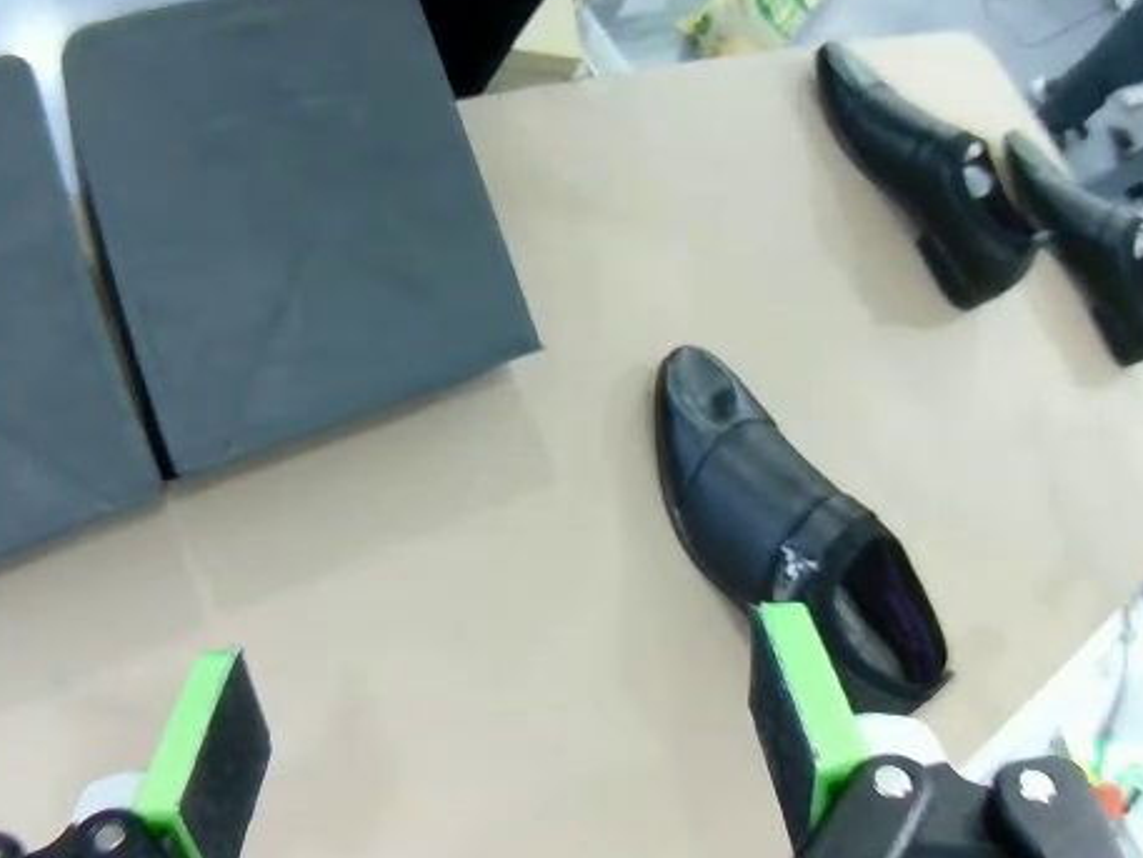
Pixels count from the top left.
Can you estimate how wide the black dress shoe at [764, 524] actually is, in meters? Leave out the unit. 0.092
